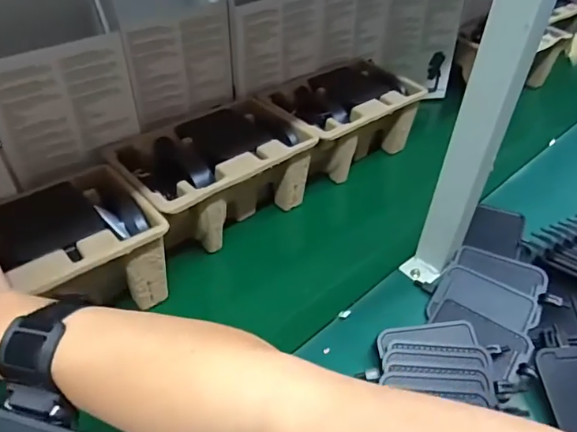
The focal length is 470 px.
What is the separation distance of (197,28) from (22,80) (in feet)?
0.71

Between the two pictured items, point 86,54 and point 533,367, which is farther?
point 86,54

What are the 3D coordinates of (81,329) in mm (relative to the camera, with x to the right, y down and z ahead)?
(-120, 67, 276)

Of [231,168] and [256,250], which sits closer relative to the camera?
[231,168]

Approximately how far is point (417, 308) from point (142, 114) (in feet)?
1.33

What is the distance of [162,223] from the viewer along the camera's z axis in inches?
17.97

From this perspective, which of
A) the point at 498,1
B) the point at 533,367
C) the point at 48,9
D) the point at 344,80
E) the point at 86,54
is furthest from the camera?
the point at 344,80

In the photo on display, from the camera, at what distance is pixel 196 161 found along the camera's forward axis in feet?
1.77

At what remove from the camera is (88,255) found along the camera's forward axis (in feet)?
1.39

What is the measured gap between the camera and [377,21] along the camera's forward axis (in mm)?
776

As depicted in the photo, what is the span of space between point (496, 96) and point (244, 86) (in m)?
0.36

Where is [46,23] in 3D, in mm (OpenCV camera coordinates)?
(-289, -231, 569)

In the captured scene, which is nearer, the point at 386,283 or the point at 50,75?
the point at 50,75

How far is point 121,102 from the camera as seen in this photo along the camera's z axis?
54.5cm

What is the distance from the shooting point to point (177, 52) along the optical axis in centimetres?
58.5

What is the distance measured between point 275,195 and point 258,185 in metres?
0.04

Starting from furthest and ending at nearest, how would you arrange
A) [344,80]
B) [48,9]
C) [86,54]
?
[344,80] → [48,9] → [86,54]

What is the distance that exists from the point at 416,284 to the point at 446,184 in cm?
12.4

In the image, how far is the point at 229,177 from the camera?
52.2 cm

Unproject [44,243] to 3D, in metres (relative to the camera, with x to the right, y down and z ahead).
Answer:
(-0.258, 0.030, 0.503)

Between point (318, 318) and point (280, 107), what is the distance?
293mm

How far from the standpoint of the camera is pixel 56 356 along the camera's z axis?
27.0 cm

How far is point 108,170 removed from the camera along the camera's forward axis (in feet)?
1.74
